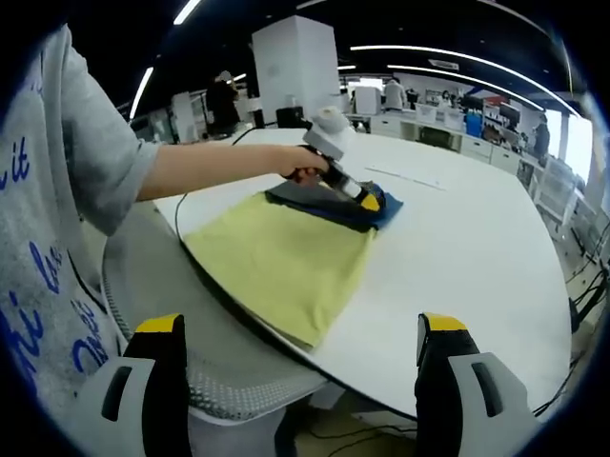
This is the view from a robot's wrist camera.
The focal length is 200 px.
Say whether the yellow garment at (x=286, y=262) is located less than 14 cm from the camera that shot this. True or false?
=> False
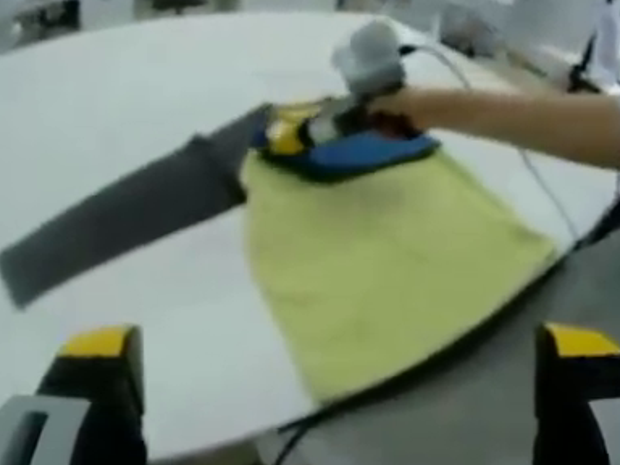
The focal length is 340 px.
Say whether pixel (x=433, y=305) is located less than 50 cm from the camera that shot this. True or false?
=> True
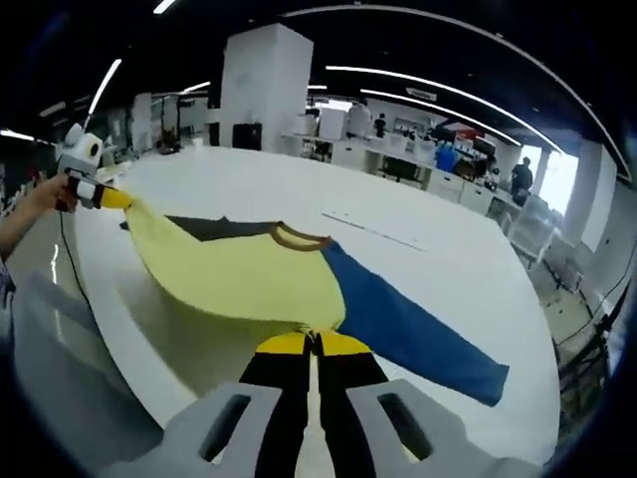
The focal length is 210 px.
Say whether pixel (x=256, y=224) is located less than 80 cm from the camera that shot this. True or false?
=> True
